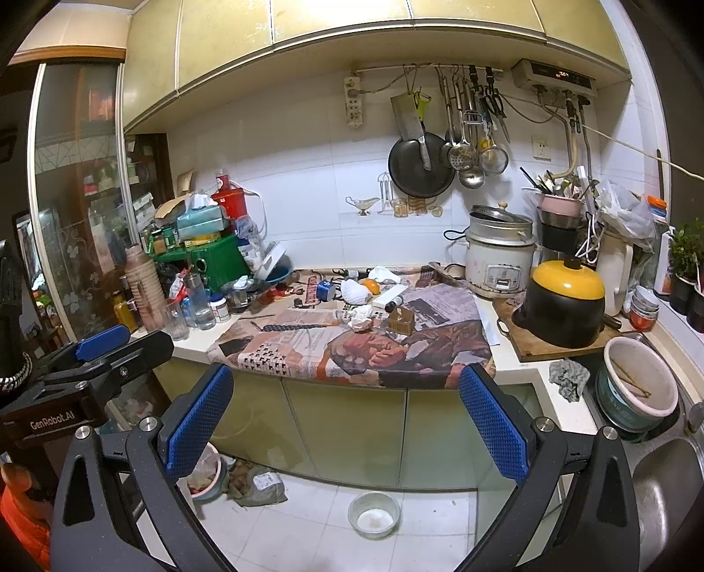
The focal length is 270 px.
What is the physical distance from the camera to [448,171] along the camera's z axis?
81.3 centimetres

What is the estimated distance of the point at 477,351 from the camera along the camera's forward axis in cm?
57.0

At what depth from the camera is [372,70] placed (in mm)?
703

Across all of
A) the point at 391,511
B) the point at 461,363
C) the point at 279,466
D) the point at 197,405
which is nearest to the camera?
the point at 197,405

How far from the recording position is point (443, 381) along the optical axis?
0.54 m

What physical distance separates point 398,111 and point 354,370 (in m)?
0.80

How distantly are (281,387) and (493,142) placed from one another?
1.00 m

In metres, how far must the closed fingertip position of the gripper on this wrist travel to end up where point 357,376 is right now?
0.48

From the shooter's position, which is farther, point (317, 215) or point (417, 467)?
point (317, 215)

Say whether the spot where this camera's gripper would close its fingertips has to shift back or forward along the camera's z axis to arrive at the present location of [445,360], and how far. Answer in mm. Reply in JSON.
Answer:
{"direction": "forward", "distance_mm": 436}

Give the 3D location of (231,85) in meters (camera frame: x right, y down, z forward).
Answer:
(-0.402, -0.730, 0.690)

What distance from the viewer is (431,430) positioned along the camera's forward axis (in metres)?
0.65

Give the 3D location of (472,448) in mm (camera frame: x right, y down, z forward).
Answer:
(391, 482, 656)

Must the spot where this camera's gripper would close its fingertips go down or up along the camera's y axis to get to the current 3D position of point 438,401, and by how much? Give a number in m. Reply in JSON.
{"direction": "down", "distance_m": 0.232}

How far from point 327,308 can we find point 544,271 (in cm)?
65.0

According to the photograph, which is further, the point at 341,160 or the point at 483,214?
the point at 341,160

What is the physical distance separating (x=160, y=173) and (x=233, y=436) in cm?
130.9

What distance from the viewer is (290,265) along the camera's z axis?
1153mm

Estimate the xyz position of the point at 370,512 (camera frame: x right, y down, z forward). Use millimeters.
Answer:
(104, 878, 800)

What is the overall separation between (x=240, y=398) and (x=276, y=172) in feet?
2.80

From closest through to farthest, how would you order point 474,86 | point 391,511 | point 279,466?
1. point 474,86
2. point 391,511
3. point 279,466

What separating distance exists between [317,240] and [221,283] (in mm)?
414

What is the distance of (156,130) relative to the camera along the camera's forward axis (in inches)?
35.23

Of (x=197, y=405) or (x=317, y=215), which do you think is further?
(x=317, y=215)

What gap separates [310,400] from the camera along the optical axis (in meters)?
0.69

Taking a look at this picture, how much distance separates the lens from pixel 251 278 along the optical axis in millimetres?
1027

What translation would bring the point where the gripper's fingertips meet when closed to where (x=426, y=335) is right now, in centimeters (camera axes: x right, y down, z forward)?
(21.0, 7.9, 53.5)
